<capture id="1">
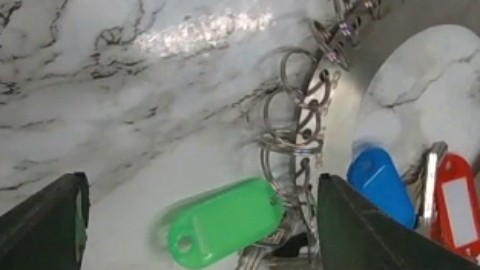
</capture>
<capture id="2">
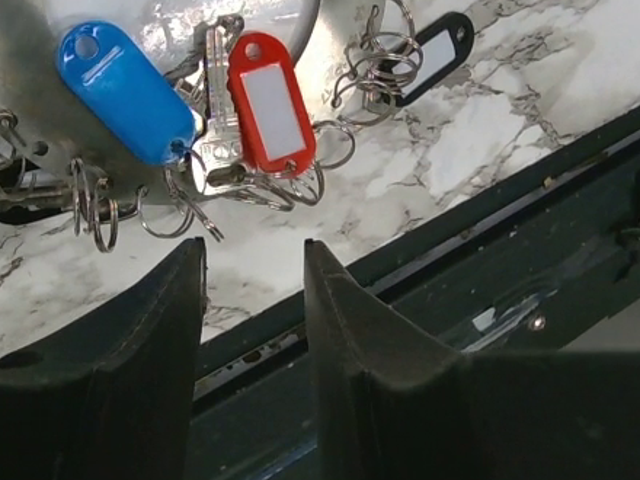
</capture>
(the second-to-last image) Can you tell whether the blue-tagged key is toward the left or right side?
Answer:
right
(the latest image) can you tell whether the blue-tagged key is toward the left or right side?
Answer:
left
